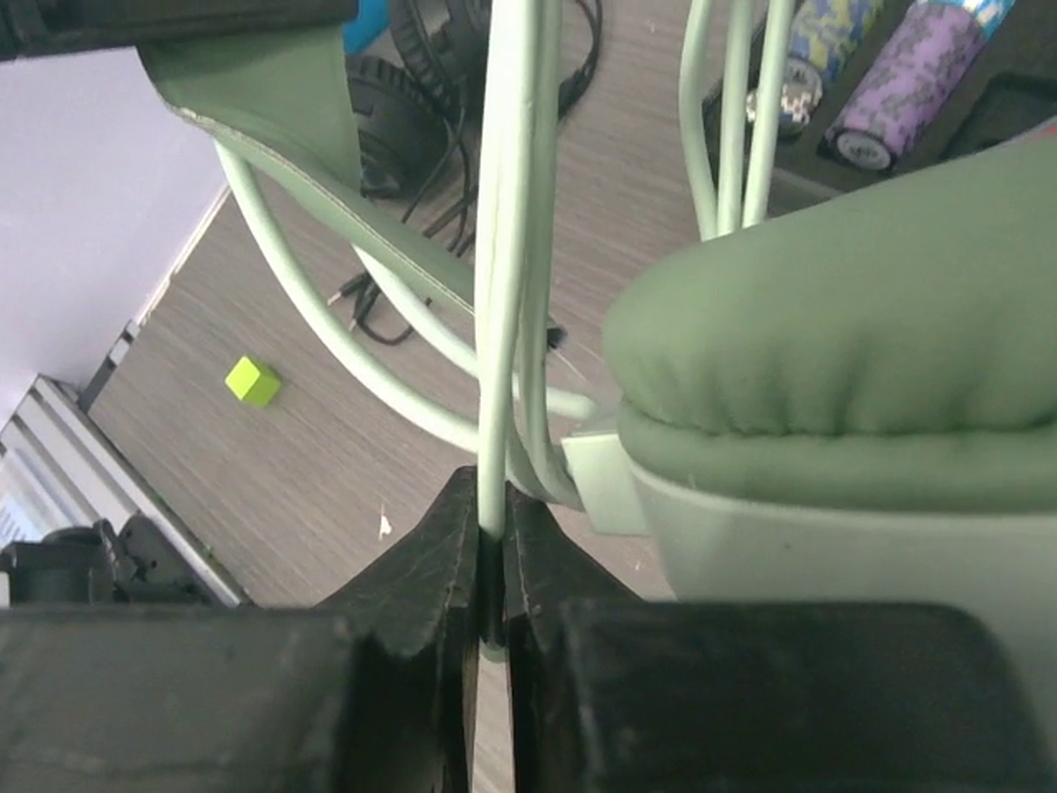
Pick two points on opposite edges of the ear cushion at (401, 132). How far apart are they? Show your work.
Physical size ≈ 8.0 cm
Endpoints: (392, 65), (410, 193)
Size in pixels = √((410 - 392)² + (193 - 65)²) = 129 px
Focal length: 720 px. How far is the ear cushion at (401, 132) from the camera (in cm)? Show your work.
Distance from the camera = focal length × physical size / size in pixels = 720 × 8.0 / 129 = 44.7 cm
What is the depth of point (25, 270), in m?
0.609
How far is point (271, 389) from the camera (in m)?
0.527
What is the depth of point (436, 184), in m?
0.516
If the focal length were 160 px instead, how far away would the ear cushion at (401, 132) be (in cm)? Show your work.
Distance from the camera = focal length × physical size / size in pixels = 160 × 8.0 / 129 = 9.9 cm
